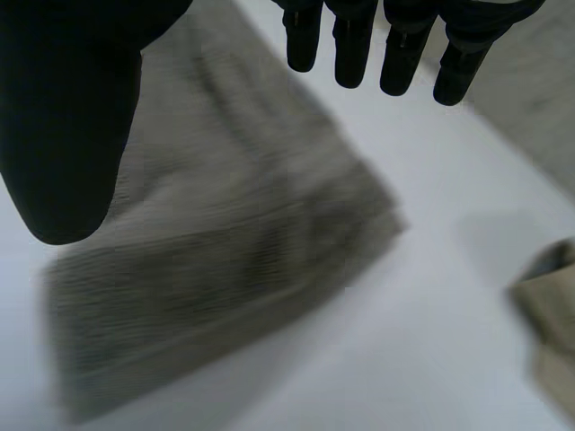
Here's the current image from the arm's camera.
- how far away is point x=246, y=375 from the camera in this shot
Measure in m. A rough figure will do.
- Around 0.18m.
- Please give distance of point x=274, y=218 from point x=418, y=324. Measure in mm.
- ~127mm
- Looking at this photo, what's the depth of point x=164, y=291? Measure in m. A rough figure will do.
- Around 0.19m.
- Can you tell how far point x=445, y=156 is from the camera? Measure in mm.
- 453mm or so.
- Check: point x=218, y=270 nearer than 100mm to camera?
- no
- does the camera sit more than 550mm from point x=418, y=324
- no
